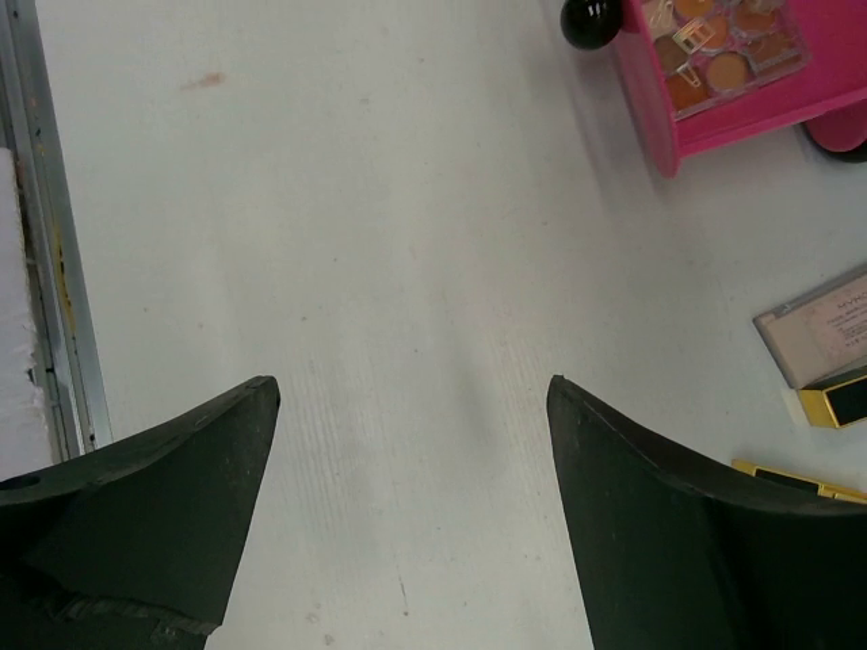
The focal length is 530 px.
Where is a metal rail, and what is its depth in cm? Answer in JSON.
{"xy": [48, 243], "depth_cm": 34.4}
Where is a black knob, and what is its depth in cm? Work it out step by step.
Position in the image: (592, 20)
Opposite edges: (560, 25), (622, 25)
Size in the image = 622 - 560 = 62 px
Actual size ~ 3.0 cm
Distance = focal length * actual size / size in the image = 530 * 3.0 / 62 = 25.6 cm
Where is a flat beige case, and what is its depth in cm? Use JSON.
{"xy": [818, 325], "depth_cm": 29.9}
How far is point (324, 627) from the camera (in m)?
0.309
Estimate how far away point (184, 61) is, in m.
0.347
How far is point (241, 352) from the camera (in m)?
0.327
